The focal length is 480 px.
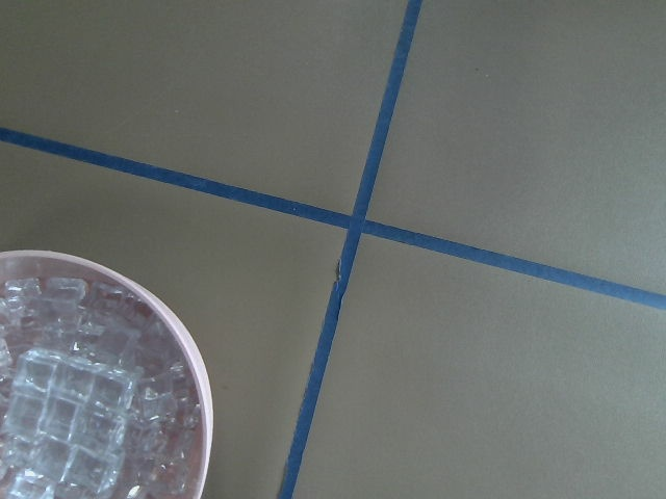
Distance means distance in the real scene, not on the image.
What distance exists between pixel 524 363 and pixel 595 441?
75 mm

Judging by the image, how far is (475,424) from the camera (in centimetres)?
34.9

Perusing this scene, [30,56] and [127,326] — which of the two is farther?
[30,56]

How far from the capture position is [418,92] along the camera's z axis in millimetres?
360

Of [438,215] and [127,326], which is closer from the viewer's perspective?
[127,326]

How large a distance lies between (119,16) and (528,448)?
44.4cm

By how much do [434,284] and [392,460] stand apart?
13.1 centimetres

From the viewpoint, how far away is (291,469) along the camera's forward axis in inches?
13.73

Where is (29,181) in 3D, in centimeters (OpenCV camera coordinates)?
(-22.9, -5.0, 36.1)

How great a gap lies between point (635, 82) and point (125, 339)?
40.4 cm

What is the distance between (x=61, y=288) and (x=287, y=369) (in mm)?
160

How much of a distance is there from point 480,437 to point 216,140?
29.2cm

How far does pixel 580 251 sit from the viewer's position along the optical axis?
0.353m

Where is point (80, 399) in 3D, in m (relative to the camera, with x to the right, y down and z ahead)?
(-0.156, 0.094, 0.296)

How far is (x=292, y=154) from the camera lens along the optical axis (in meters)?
0.360

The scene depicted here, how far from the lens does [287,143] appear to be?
36.0 centimetres

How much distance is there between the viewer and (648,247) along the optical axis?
352mm

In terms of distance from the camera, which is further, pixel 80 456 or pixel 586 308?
pixel 586 308

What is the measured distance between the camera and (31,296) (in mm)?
304

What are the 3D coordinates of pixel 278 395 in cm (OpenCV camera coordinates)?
(-4.1, 10.8, 35.1)

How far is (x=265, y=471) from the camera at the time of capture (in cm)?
34.9
